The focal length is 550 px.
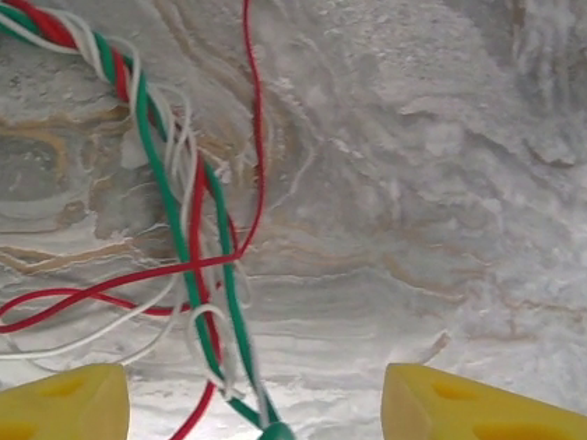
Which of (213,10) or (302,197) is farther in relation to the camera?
(302,197)

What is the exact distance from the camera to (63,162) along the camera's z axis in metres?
0.161

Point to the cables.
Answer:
(192, 215)

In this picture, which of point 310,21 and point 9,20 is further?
point 310,21

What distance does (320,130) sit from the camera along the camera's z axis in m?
0.210

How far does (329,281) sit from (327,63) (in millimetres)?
84

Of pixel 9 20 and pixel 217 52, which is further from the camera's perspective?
pixel 217 52

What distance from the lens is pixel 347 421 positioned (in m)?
0.219

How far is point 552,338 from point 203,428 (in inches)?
7.37

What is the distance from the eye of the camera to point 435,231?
24.3cm

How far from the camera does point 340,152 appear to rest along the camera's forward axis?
21.6 cm

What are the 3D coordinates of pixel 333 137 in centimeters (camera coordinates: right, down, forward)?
(1.5, -3.2, 21.4)

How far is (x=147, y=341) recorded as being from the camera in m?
0.176

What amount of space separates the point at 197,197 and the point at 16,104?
0.063m

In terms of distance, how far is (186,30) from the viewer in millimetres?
181

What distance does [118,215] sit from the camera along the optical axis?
0.559 feet

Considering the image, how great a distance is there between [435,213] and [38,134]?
0.163m

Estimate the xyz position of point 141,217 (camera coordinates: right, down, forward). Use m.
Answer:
(-0.049, -0.001, 0.174)
